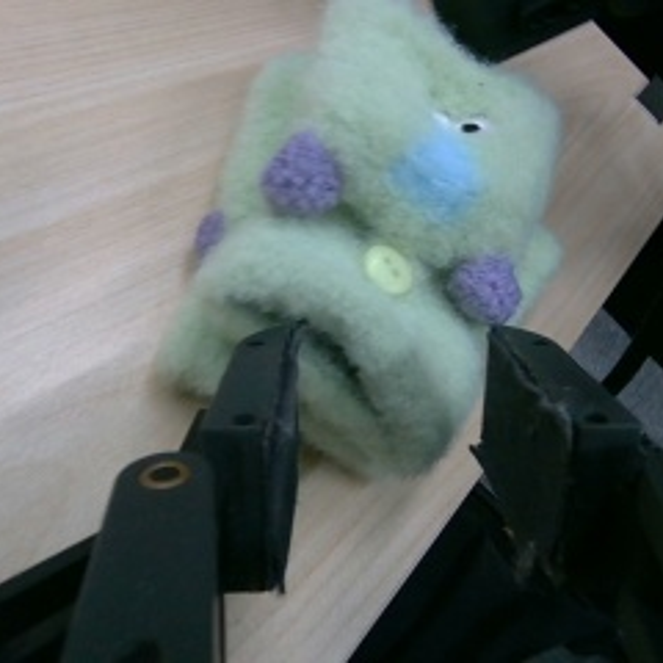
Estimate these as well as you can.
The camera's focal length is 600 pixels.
1. How wide does the purple pompom located at 302,172 measure?
A) 1.2 inches
B) 0.6 inches
B) 0.6 inches
2. Estimate depth: the purple pompom located at 302,172.
A) 9.7 inches
B) 4.7 inches
B) 4.7 inches
3. Give me the depth of the plush toy located at 371,236.
A) 2.2 inches
B) 1.0 inches
C) 4.9 inches
D) 10.8 inches
C) 4.9 inches
